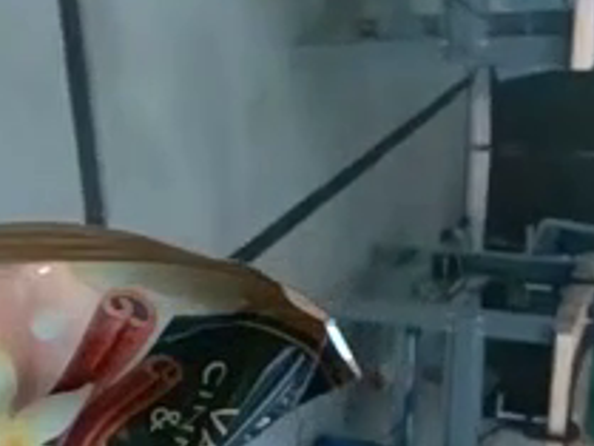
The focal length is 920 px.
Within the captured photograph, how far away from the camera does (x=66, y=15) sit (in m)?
1.888

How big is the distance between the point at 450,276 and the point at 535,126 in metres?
1.230

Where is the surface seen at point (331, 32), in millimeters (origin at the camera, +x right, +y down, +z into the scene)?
(93, -626, 3271)

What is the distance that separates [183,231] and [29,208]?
0.656m

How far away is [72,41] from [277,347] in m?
1.892

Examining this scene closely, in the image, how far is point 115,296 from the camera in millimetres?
104

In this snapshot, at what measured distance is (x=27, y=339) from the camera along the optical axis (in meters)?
0.103

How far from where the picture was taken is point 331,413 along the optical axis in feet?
12.473

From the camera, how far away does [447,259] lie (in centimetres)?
387.8

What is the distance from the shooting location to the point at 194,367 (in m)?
0.106

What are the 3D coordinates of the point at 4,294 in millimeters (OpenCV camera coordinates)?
(-33, 8, 102)

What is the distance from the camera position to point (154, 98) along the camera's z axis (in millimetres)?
2228

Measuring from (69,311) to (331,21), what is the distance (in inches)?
127.13

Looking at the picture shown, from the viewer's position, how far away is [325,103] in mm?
3276

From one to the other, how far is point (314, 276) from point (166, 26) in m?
1.296

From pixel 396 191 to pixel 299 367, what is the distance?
13.180 ft

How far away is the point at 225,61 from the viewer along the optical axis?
257.2 centimetres

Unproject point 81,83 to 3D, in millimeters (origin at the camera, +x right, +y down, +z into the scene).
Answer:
(-454, -293, 1940)
